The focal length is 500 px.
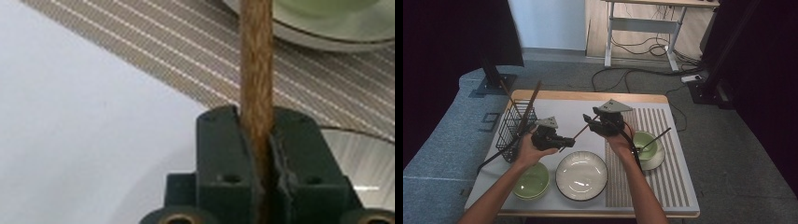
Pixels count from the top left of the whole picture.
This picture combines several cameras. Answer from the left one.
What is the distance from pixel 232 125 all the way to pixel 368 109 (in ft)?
0.71

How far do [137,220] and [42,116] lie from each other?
0.07 meters

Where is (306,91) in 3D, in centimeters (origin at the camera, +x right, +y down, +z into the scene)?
(6.6, -1.2, 30.3)

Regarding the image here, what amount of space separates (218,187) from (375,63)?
0.28 meters

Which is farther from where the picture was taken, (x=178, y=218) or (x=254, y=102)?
(x=254, y=102)

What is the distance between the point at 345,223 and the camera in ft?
0.25

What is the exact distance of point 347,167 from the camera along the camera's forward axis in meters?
0.24

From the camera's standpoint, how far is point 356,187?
241 millimetres

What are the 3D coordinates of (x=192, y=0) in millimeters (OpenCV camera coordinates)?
(-2, -71, 332)

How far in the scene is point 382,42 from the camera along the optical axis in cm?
29.6

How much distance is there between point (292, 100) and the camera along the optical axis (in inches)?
11.62

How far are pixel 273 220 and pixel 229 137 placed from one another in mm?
20

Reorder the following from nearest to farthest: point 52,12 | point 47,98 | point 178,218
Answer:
1. point 178,218
2. point 47,98
3. point 52,12

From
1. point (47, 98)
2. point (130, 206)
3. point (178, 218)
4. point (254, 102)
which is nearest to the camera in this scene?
point (178, 218)

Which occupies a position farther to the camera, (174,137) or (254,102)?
(174,137)

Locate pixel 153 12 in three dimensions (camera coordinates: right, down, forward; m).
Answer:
(-0.027, -0.061, 0.318)

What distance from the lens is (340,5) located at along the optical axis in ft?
1.00

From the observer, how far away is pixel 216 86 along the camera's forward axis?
29.0 cm

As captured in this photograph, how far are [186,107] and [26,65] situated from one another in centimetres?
8.7

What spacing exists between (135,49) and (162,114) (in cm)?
4.7

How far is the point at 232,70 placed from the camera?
0.989 ft

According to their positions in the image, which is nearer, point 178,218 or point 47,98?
point 178,218

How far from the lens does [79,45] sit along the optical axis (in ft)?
0.95
